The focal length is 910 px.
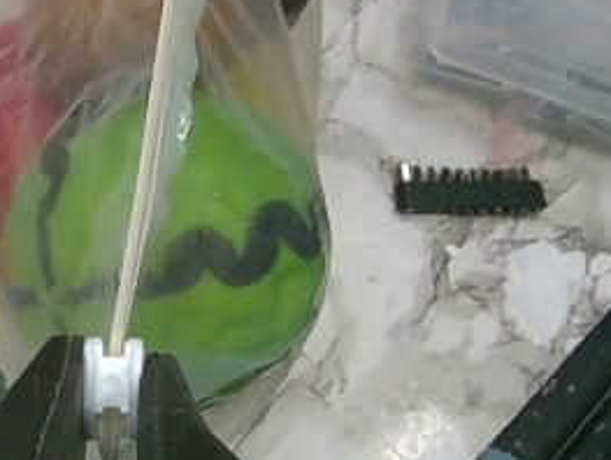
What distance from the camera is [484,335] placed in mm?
442

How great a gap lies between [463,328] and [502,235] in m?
0.056

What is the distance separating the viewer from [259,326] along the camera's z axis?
199 millimetres

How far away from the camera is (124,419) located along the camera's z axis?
0.130m

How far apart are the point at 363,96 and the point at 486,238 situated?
92mm

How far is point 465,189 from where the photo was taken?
46.3cm

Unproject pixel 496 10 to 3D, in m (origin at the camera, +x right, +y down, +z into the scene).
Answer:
(0.094, -0.110, 0.484)

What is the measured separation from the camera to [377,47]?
1.591 ft

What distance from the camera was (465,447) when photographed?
41.6cm

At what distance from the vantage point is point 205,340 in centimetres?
19.1

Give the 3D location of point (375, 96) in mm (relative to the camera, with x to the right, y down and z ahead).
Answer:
(33, -67, 473)

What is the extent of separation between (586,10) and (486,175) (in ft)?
0.338

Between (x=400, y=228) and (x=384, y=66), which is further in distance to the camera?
(x=384, y=66)

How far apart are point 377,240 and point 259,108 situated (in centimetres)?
23.7

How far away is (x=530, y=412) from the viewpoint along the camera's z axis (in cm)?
43.8

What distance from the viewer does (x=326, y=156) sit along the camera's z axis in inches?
17.66

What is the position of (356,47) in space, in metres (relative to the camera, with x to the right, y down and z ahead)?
(0.025, -0.093, 0.481)

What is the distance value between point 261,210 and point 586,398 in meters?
0.300

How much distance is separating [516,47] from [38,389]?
1.321ft
